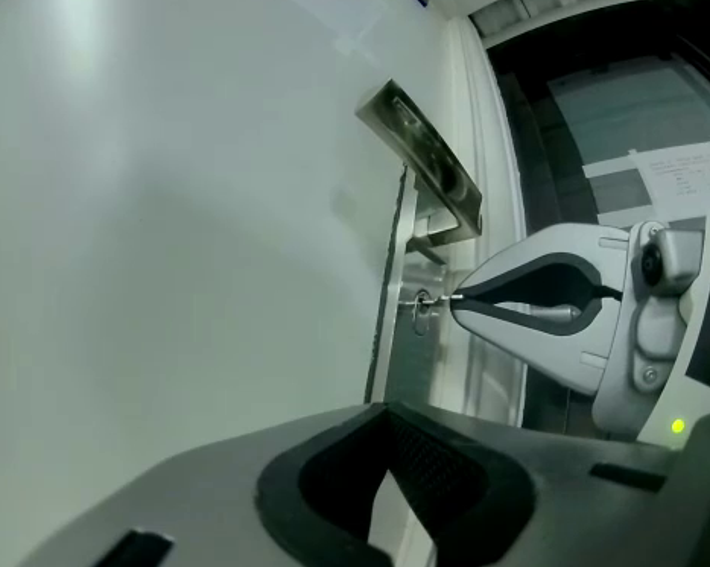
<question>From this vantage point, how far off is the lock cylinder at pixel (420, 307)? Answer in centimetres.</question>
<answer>18.1 centimetres</answer>
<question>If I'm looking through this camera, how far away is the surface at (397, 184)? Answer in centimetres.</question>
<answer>19.7 centimetres</answer>
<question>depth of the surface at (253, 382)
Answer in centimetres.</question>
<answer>11.0 centimetres</answer>
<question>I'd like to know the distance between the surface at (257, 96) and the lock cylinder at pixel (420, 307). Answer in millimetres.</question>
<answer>192 millimetres</answer>
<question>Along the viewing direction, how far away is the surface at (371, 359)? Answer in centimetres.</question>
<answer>16.0 centimetres</answer>
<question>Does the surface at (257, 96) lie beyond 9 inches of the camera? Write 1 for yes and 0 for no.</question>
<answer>0</answer>
